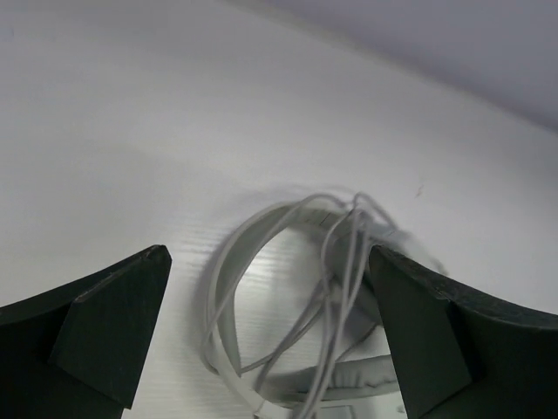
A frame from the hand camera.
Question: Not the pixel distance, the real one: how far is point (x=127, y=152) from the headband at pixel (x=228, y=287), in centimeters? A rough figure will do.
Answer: 15 cm.

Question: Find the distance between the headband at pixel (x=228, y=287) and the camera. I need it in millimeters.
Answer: 286 mm.

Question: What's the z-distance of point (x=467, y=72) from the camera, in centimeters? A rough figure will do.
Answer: 51 cm.

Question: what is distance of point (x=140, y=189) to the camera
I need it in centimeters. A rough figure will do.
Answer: 29 cm.

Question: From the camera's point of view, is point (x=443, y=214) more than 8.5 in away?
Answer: Yep.

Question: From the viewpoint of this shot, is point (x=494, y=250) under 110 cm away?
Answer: Yep.

